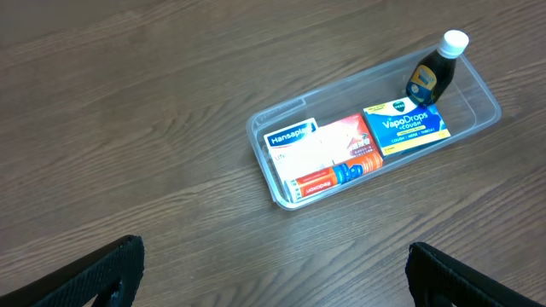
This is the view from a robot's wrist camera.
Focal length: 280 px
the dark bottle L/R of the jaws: right
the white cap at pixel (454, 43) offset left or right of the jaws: 223 mm right
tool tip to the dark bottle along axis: 322 mm
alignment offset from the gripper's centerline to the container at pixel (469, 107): 280 mm right, then 41 mm down
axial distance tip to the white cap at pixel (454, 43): 295 mm
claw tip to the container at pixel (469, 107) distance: 422 mm
